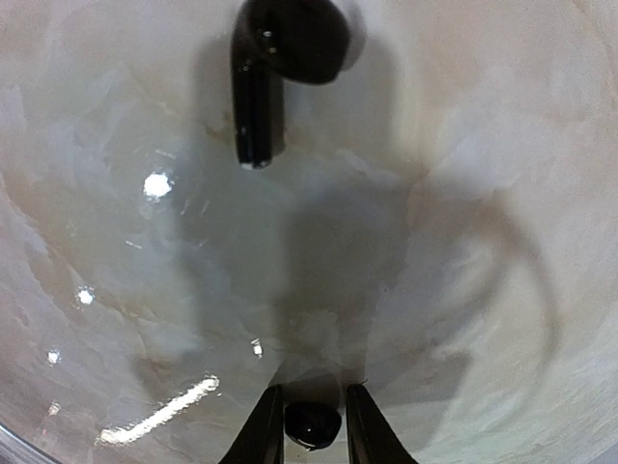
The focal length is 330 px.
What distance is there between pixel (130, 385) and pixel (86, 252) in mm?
approx. 53 mm

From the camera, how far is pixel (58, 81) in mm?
approx. 50 mm

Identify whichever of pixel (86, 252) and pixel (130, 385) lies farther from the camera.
pixel (130, 385)

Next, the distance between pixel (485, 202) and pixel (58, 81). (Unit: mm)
approx. 95 mm

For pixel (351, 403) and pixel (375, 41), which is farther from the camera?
pixel (351, 403)

